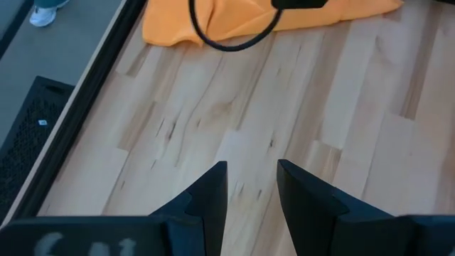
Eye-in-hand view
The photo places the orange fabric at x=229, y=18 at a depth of 378 mm.
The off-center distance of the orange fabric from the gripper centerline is 11 mm left.
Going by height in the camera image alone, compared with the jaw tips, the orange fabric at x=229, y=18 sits higher.
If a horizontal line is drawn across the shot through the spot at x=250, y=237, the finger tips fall above it.
